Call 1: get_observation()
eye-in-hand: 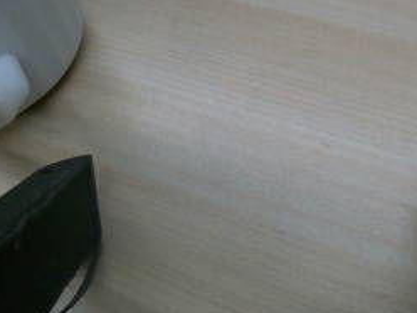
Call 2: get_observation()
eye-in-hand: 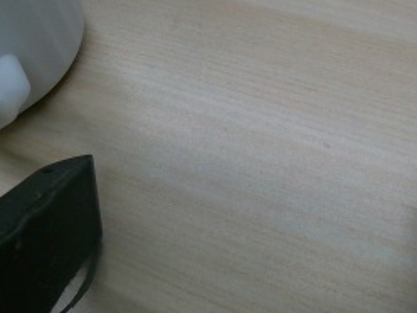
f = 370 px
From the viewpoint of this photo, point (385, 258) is 9 cm away.
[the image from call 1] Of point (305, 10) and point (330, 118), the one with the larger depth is point (305, 10).
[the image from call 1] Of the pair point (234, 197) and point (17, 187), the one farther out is point (234, 197).
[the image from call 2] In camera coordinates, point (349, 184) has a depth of 10 cm.
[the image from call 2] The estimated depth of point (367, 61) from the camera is 12 cm.
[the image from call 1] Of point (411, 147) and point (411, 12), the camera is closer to point (411, 147).
